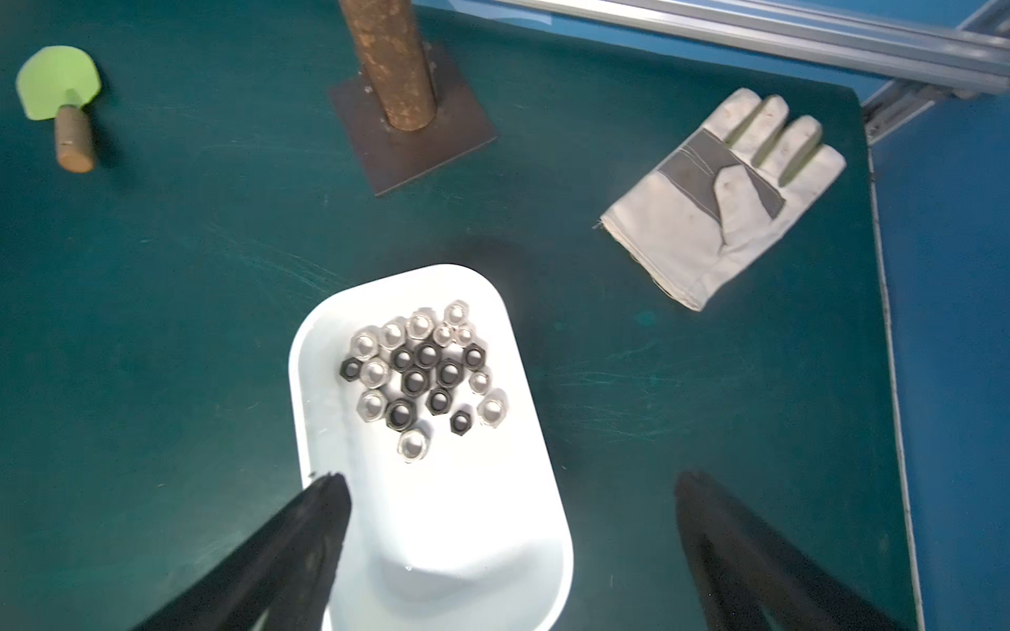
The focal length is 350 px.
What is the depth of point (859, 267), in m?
0.379
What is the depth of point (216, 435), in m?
0.306
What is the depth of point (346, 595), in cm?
26.2
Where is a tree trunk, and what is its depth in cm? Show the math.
Location: (393, 66)
Endpoints: (361, 70), (424, 51)
Size in pixels = sqrt((424 - 361)^2 + (70 - 51)^2) = 66 px
Physical size: about 5.8 cm
Distance from the camera = focal length * physical size / size in pixels = 350 * 5.8 / 66 = 30.8 cm
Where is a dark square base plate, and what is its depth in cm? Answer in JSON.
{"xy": [415, 142], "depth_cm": 38.6}
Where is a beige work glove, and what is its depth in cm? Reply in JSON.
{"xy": [721, 202], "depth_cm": 37.8}
